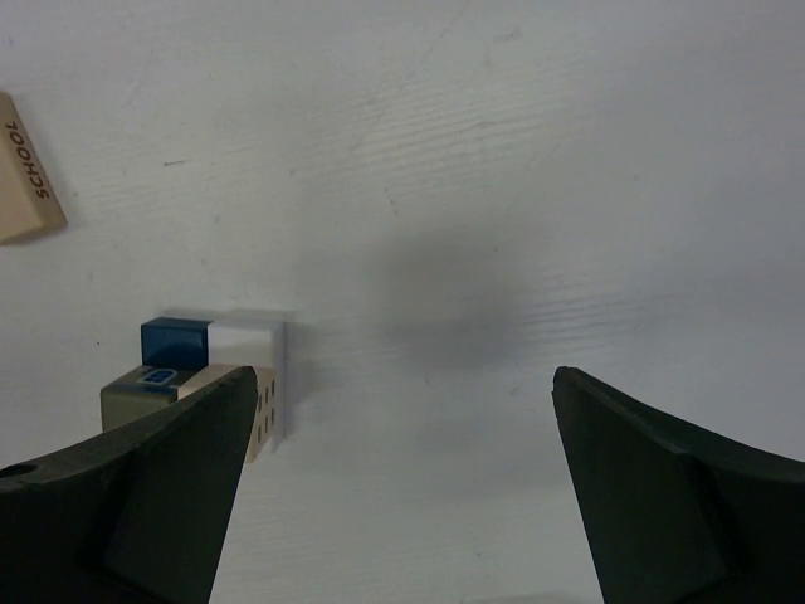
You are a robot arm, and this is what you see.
Operator: Cutting the print down the middle and keeping only the right piece, would you still have most of the tan block at (32,213)?
[A] yes
[B] no
Robot: [B] no
Operator: Treating the picture as a map oriented with south at the top, which is further south: the tan block at (32,213) or the white block at (253,342)?
[A] the white block
[B] the tan block
Robot: [B] the tan block
Operator: Nudging the tan block at (32,213) sideways with fingers on its left side in the camera's view: away from the gripper or toward the gripper?
[A] toward the gripper
[B] away from the gripper
Robot: [A] toward the gripper
Operator: Bucketing x into two bins where bin 0 is the right half, which does the white block at (253,342) fall in, column 1 or column 0?
[A] column 1
[B] column 0
Robot: [A] column 1
